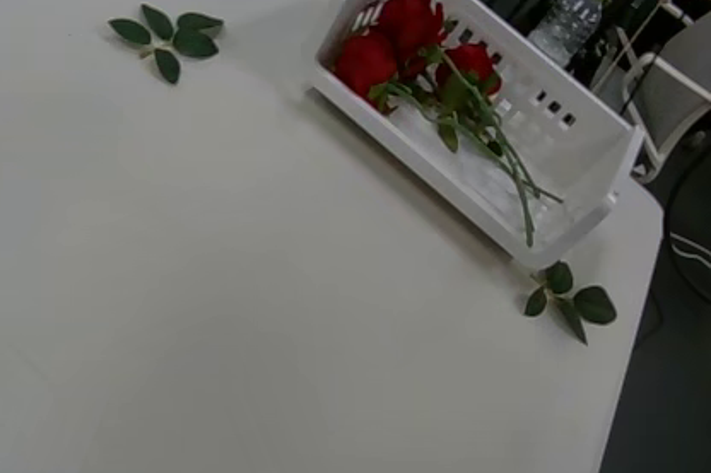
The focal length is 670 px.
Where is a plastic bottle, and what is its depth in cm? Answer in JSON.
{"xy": [568, 19], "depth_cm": 90.4}
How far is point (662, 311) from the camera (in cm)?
240.5
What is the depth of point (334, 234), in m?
0.648
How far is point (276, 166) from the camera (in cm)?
67.0
